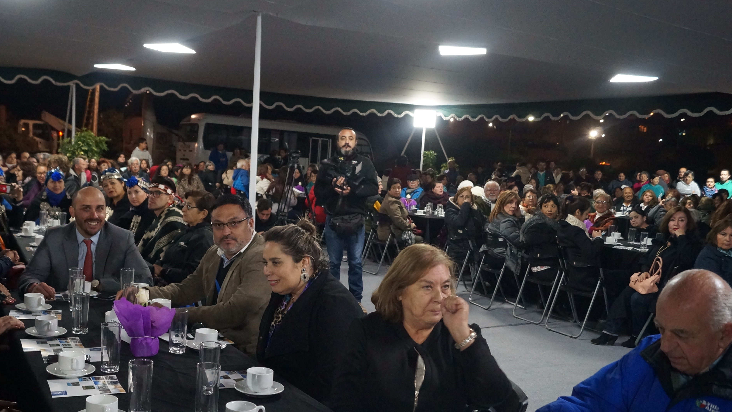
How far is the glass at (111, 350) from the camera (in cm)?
237.7
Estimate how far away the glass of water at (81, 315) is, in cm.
264.7
